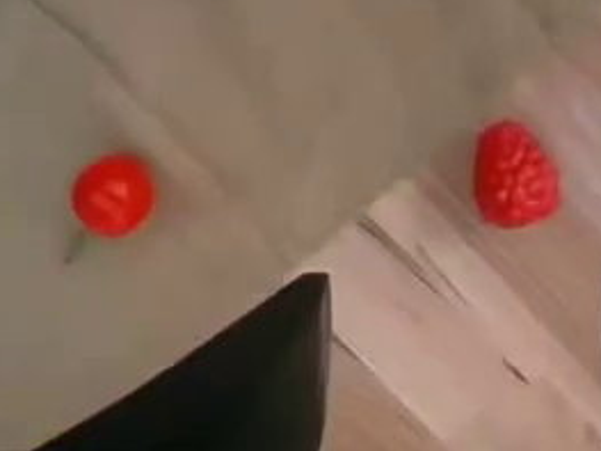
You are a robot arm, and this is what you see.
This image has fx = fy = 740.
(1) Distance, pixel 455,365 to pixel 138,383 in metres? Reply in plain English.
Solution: I get 0.12 m.
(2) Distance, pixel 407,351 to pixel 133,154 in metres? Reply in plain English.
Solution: I get 0.11 m.
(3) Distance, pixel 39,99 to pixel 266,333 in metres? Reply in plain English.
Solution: I get 0.18 m.
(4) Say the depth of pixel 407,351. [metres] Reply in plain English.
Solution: Roughly 0.24 m.
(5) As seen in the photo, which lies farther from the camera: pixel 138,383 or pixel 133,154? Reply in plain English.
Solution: I'd go with pixel 138,383.
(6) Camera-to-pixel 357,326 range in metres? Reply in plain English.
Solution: 0.24 m.
